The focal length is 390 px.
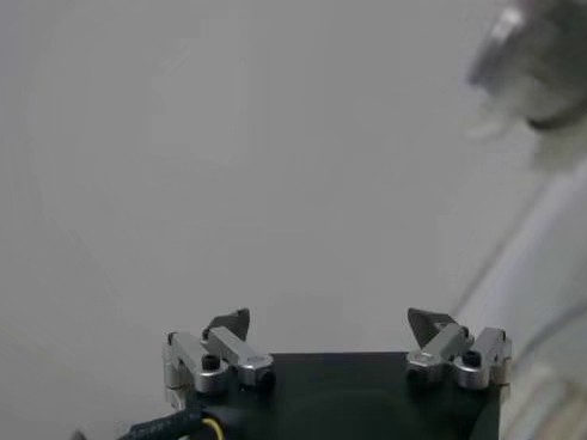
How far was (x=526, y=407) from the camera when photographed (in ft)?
0.897

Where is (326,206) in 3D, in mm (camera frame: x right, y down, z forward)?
(58, -23, 672)

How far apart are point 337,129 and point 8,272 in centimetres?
69.1

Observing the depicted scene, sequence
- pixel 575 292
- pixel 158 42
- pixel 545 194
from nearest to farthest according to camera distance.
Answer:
1. pixel 575 292
2. pixel 545 194
3. pixel 158 42

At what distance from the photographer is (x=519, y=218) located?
0.620 m

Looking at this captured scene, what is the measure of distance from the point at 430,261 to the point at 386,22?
0.398m

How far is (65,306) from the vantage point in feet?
2.532

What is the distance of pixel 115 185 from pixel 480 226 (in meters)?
0.645

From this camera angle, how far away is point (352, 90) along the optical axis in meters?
0.650

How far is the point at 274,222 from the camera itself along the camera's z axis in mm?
690

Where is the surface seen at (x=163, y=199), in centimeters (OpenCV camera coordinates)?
(-23.5, -3.8, 72.0)

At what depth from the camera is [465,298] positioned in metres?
0.640

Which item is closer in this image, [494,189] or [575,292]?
[575,292]

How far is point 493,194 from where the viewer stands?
2.050 ft

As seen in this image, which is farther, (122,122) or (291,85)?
(122,122)

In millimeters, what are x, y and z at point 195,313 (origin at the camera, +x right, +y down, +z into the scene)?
(-180, 173, 728)

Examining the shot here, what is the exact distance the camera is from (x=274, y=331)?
0.705 meters

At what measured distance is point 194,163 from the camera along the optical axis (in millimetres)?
705

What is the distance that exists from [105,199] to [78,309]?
223 mm

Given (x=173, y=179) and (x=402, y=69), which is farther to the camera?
(x=173, y=179)

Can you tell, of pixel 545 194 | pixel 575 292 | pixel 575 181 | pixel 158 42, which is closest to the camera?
pixel 575 292

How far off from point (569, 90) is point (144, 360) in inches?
30.34

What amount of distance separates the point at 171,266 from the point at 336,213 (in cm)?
31.8
